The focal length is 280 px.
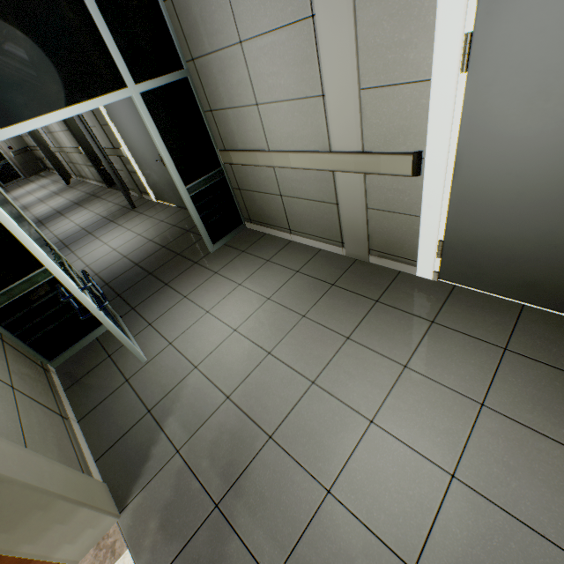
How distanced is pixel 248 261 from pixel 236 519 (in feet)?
8.68

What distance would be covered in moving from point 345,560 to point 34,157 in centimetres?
1938

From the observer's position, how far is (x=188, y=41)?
9.52 ft

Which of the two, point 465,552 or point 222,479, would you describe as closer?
point 465,552

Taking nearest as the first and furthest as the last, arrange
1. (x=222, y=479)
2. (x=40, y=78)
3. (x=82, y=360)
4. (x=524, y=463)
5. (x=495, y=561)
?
1. (x=495, y=561)
2. (x=524, y=463)
3. (x=222, y=479)
4. (x=40, y=78)
5. (x=82, y=360)

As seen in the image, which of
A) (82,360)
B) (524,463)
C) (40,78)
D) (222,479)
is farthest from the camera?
(82,360)

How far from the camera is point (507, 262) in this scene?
2137 millimetres

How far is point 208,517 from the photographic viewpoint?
5.67 feet

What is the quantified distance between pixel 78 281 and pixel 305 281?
219 cm

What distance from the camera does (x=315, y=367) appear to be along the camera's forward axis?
2312mm

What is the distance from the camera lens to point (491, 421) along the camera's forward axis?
1.74 meters

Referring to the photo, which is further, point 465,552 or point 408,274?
point 408,274

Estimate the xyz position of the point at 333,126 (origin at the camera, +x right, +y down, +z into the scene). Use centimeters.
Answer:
(44, -131, 238)

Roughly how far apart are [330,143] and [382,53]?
76 cm

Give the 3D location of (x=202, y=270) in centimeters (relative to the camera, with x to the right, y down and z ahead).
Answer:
(-108, -15, 381)

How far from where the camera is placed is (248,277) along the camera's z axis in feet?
11.3

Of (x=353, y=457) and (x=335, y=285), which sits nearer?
(x=353, y=457)

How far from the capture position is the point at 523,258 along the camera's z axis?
6.70 ft

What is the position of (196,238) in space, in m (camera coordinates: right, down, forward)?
(-1.38, -0.71, 4.57)

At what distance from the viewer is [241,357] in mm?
2572

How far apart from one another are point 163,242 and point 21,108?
2537mm

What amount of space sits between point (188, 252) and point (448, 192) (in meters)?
3.46

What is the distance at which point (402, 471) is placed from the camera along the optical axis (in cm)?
166
